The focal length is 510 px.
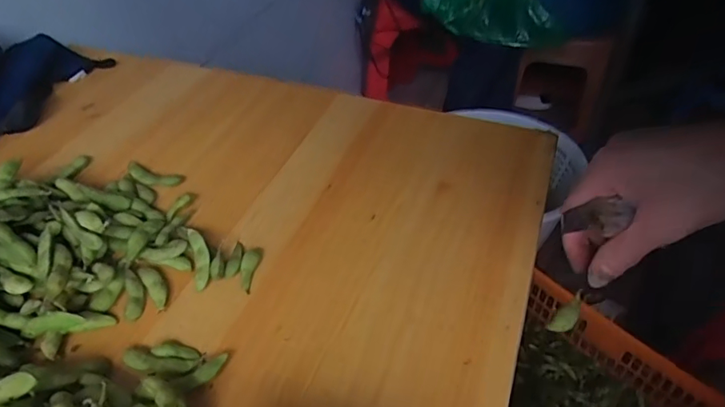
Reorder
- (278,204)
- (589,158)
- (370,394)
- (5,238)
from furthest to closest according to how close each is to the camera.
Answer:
(589,158) > (278,204) > (5,238) > (370,394)

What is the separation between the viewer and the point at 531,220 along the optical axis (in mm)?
400

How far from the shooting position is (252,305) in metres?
0.34

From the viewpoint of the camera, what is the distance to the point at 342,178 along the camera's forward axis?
0.44 meters

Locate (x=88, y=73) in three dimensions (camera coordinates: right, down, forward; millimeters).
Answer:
(-323, -154, 591)

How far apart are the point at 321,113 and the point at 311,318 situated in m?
0.24

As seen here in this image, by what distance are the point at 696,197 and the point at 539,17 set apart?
4.442ft

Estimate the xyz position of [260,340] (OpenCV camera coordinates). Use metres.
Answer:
(-0.064, 0.086, 0.320)

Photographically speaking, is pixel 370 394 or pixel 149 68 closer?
pixel 370 394

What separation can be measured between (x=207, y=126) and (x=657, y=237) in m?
0.39

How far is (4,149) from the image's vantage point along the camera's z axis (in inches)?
19.03

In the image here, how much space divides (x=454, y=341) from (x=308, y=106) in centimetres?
28.6

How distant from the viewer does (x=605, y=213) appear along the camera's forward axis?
32.9cm

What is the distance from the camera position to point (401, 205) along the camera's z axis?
1.365 ft

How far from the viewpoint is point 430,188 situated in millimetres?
426

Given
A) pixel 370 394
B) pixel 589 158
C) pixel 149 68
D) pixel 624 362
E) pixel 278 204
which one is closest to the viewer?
pixel 370 394

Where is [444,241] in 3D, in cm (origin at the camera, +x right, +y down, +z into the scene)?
(6.2, 2.8, 38.3)

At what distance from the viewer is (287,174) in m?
0.46

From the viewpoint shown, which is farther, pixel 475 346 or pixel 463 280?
pixel 463 280

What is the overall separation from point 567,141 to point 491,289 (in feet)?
3.88

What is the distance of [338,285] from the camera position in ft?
1.15

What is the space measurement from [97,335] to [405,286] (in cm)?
20.2

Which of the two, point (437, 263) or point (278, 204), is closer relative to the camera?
point (437, 263)
